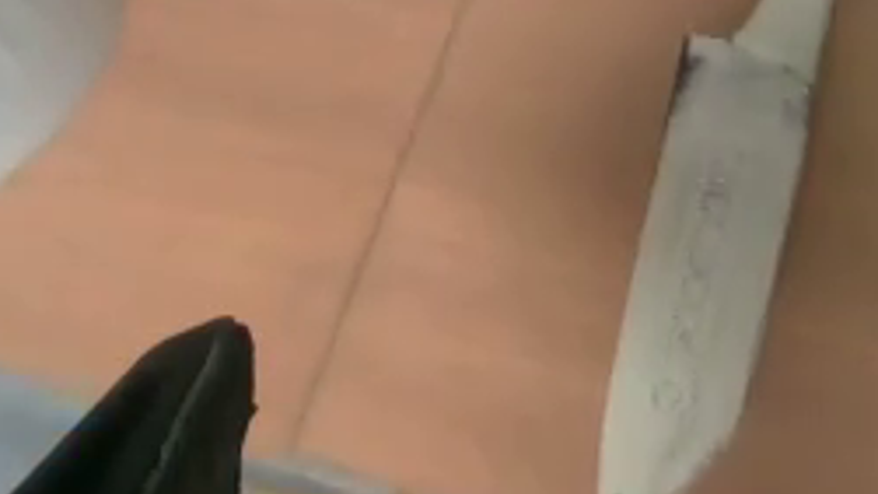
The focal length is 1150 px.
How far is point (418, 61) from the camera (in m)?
0.368
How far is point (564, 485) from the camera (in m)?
0.328
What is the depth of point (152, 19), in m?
0.380
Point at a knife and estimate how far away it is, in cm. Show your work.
Location: (732, 155)
Edge pixels: (665, 127), (801, 158)
Apparent span = √((801 − 665)² + (158 − 127)²) = 139 px
Actual span ≈ 4.3 cm
Distance from the camera = focal length × actual span ÷ apparent span = 1150 × 4.3 ÷ 139 = 35.6 cm
